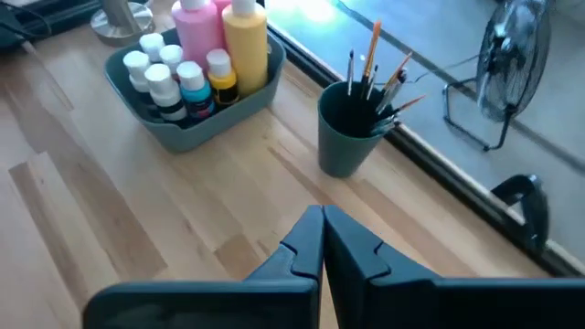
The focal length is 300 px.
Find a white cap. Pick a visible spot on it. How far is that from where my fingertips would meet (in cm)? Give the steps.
Where the fingertips would meet: pixel (327, 215), depth ≈ 10.9 cm
White cap: pixel (151, 41), depth ≈ 34.9 cm
Ahead = object depth - fingertip depth = 34.9 - 10.9 = 24.0 cm
Right of the fingertips ≈ -18.5 cm
Down from the fingertips ≈ -16.4 cm
Straight-line distance = sqrt(ahead^2 + right^2 + down^2) = sqrt(24.0^2 + (-18.5)^2 + (-16.4)^2) = 34.5 cm
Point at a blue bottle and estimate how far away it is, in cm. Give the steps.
Position in the image: (196, 90)
Opposite edges: (186, 61), (205, 118)
Span in pixels = sqrt((205 - 186)^2 + (118 - 61)^2) = 60 px
Physical span ≈ 7.4 cm
Depth = focal length * physical span / span in pixels = 300 * 7.4 / 60 = 37.0 cm
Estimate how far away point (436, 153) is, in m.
0.398
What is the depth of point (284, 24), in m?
1.925
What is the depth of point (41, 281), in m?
0.306
